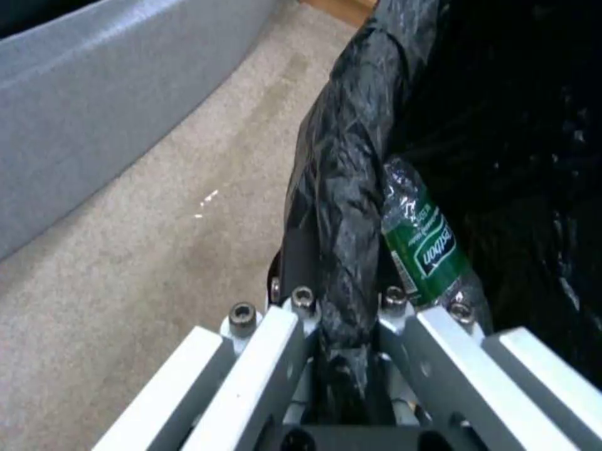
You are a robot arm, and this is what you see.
Question: Give me the depth of the point at x=315, y=47.
[a] 37.9 cm [b] 26.7 cm [c] 53.8 cm [d] 76.5 cm
Answer: d

Question: How far away does the point at x=15, y=356 sit from the point where this was shot?
[a] 51.2 cm [b] 73.6 cm [c] 35.7 cm
Answer: c

Question: depth of the point at x=281, y=35
[a] 39.8 cm [b] 76.1 cm [c] 20.8 cm
Answer: b

Question: What's the length of the vector from the point at x=281, y=35 to the point at x=108, y=274?
[a] 40.1 cm [b] 57.4 cm
Answer: b

